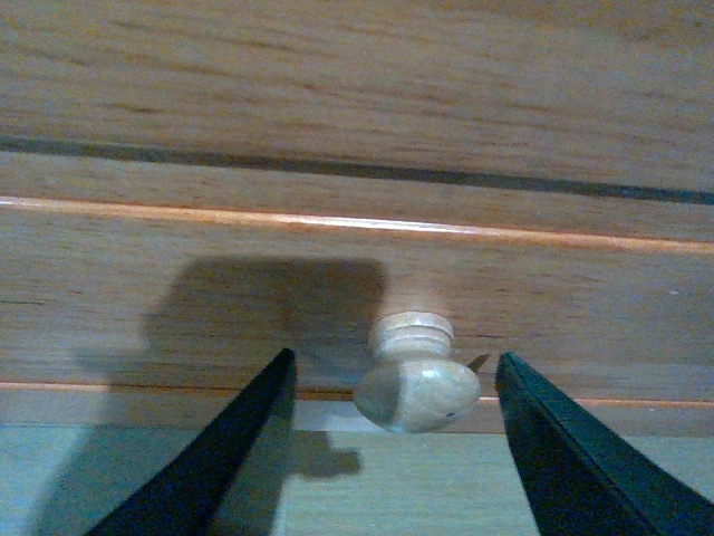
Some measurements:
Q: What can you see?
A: I can see wooden furniture with a round knob, a shadow, and two dark gripper fingers.
Q: Along the viewing direction, how far away is the spot at pixel column 49, row 381? (in centimeters) Answer in JSON.
A: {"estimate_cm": 13}
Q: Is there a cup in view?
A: No, there is no cup in view.
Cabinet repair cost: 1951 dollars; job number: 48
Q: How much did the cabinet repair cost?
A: The cabinet repair cost 1951 dollars.
Q: In this picture, how far from the camera is the knob @ column 415, row 385? (in centimeters) Answer in JSON.
A: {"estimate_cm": 8}
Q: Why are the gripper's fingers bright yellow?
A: They're dark, not yellow.
